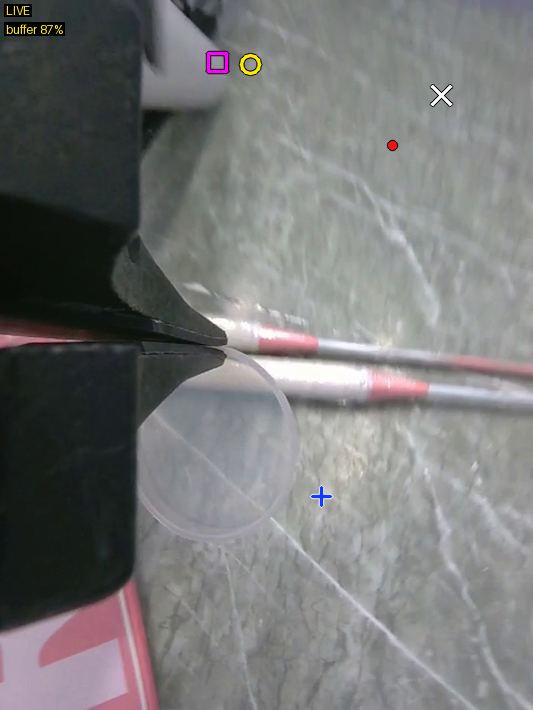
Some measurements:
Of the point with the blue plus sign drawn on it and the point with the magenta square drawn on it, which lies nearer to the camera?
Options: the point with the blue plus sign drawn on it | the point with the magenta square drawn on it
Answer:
the point with the blue plus sign drawn on it
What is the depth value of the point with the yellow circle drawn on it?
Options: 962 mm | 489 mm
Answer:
489 mm
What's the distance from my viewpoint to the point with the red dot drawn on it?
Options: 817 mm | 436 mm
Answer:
436 mm
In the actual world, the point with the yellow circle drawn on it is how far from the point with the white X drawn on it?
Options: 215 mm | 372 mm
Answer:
215 mm
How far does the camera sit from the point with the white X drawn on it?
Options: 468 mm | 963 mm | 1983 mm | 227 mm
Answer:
468 mm
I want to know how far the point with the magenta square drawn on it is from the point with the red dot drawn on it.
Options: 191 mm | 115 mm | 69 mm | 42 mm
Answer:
191 mm
